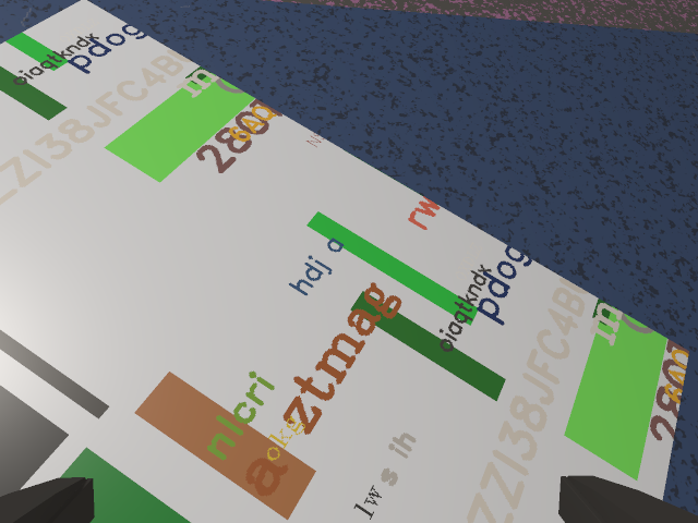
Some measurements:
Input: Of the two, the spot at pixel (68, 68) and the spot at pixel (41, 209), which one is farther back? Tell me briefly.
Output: The spot at pixel (68, 68), I'd say.
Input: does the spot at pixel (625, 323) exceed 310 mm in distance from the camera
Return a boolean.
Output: false
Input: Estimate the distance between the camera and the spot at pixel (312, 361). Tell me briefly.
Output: Approximately 156 mm.
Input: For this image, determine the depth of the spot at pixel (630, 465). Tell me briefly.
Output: I'd estimate 158 mm.
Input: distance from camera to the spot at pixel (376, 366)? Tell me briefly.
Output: Estimated at 159 mm.
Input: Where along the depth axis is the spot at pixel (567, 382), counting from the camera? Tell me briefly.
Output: 169 mm from the camera.
